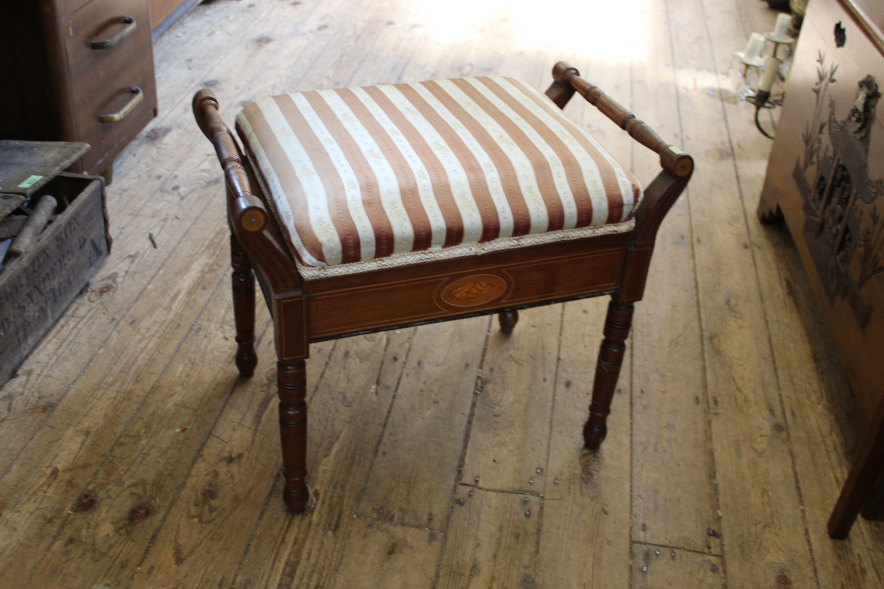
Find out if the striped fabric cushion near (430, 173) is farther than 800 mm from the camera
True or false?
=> true
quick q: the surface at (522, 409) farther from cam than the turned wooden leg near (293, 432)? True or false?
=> true
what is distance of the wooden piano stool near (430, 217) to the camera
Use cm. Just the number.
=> 136
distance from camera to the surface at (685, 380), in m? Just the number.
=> 1.85
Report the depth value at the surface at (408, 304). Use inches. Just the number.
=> 56
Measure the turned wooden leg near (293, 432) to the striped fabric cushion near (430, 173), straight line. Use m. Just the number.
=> 0.36
